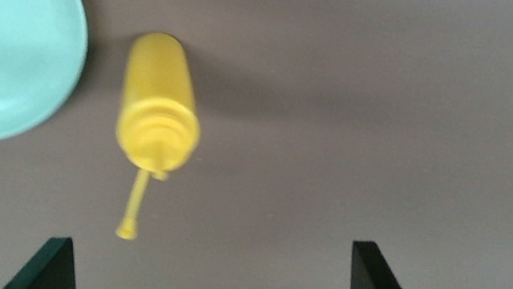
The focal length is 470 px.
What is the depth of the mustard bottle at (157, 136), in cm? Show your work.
Physical size: about 5.0 cm
Edge pixels: (116, 136), (200, 136)
Apparent size = 200 - 116 = 84 px
Distance = focal length * physical size / apparent size = 470 * 5.0 / 84 = 28.0 cm
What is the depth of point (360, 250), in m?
0.140
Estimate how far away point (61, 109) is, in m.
0.418
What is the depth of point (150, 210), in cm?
47.9
